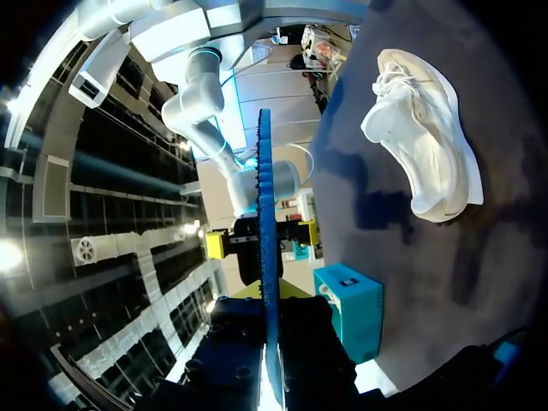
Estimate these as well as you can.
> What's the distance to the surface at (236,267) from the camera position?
2.55 metres
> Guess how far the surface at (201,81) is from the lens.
0.39 metres
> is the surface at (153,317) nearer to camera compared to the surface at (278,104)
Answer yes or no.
no
